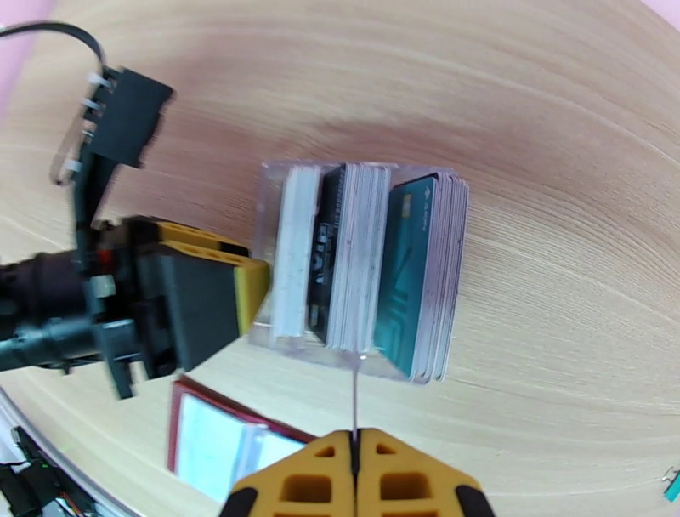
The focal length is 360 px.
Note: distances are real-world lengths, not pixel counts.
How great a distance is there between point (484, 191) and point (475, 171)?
0.014 m

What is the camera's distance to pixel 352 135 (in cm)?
22.3

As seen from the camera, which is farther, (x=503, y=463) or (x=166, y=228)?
(x=503, y=463)

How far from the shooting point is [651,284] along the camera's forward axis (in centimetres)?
20.2

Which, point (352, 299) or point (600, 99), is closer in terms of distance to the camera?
point (352, 299)

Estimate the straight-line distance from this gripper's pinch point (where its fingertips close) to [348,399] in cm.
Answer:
14.9

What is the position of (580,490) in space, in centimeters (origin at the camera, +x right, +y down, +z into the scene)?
(20.5, 19.9, 21.6)

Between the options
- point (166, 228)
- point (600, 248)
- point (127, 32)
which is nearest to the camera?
point (166, 228)

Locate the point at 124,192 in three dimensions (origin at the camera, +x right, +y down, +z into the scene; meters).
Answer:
(-0.189, -0.062, 0.245)

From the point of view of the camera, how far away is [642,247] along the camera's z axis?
0.202 metres

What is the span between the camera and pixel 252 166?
231 mm

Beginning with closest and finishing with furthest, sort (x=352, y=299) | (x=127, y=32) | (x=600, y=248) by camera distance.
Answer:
(x=352, y=299) → (x=600, y=248) → (x=127, y=32)

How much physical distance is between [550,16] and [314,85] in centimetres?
20.8

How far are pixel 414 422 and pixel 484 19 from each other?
0.302 m

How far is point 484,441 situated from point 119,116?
296 millimetres

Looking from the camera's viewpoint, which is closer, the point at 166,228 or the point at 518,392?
the point at 166,228

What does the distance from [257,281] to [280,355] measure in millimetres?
82

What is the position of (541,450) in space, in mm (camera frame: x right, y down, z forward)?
(147, 141, 219)

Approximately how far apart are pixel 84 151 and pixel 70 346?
0.091m

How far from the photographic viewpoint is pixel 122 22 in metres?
0.240

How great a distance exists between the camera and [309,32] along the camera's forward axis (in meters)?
0.221

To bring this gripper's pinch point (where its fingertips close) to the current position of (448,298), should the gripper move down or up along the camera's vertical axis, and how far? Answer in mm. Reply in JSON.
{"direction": "up", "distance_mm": 37}

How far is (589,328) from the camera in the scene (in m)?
0.211

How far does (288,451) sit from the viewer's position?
232 millimetres

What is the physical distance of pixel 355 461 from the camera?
72mm

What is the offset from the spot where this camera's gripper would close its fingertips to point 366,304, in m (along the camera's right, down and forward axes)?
(0.004, -0.032, 0.071)

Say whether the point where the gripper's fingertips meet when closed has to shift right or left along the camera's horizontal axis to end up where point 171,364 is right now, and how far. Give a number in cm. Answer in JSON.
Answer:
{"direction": "left", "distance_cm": 8.9}
